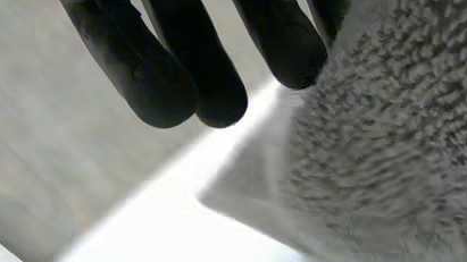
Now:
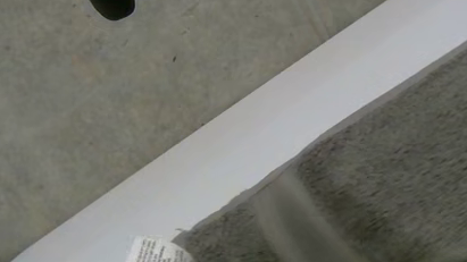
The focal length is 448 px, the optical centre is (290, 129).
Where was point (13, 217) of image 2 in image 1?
[55, 216]
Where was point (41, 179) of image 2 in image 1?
[79, 176]
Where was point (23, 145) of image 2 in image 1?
[59, 144]
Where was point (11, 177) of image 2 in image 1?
[51, 176]
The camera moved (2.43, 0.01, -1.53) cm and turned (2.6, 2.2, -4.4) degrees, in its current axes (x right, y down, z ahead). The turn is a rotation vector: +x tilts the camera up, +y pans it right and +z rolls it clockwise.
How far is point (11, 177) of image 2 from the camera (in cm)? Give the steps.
Match in image 1: (51, 176)
Lens distortion: small
Without the rotation = (51, 176) rotated by (-2.6, -2.2, 4.4) degrees = (23, 178)
Disparity in x = 23 - 11 = 12 px
Pixels from centre = 23 - 290 = -267 px
Depth = (focal length * move right - pixels from centre * move ahead) / disparity = (448 * 2.43 - (-267) * (-1.53)) / 12 = (1088.64 - 408.51) / 12 = 680.13 / 12 = 56.7 cm
